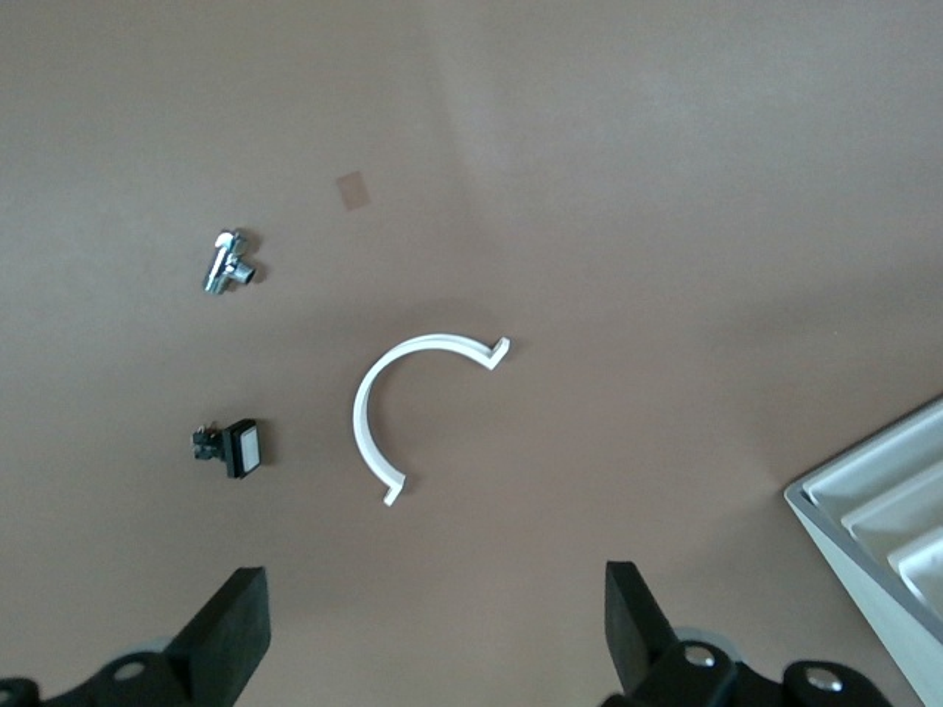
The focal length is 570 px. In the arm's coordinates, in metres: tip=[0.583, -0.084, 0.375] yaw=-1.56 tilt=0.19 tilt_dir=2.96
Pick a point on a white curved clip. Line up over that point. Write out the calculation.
White curved clip: at (466, 346)
Spot straight below the gripper: (479, 317)
Error right in the picture ≈ -0.011 m
Error up in the picture ≈ -0.023 m
Picture right, in the arm's axes = (cos(yaw), sin(yaw)) = (cos(-1.56), sin(-1.56)) = (0.011, -1.000)
Picture up, in the arm's axes = (-sin(yaw), cos(yaw)) = (1.000, 0.011)
Move = error right × picture right + error up × picture up = -0.011 × (0.011, -1.000) + (-0.023) × (1.000, 0.011) = (-0.023, 0.011) m
Target = tip + move = (0.583, -0.084) + (-0.023, 0.011) = (0.560, -0.073) m
Length of the move = √((-0.023)² + 0.011²) = 0.025 m
Lined up before the move (within 0.02 m)? 0.025 ≥ 0.02, so no
